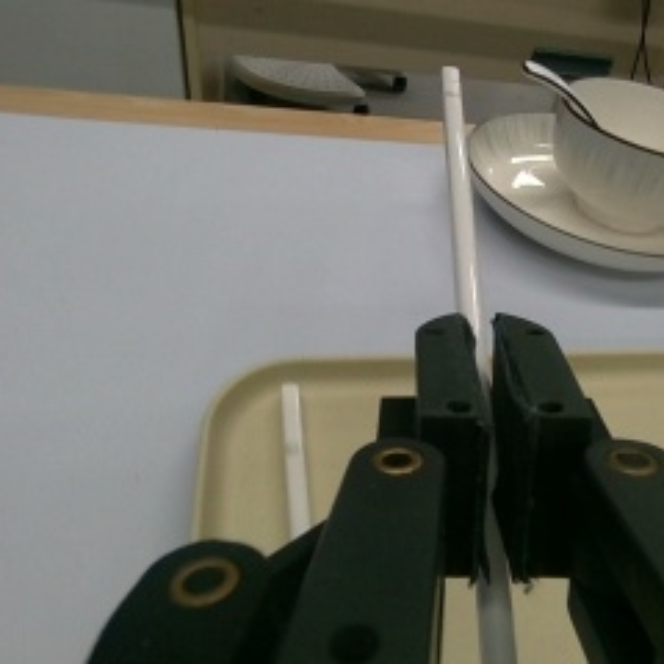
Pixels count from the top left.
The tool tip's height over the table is 10.6 centimetres.
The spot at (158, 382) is 0.0 centimetres above the table.
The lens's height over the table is 18.2 centimetres.
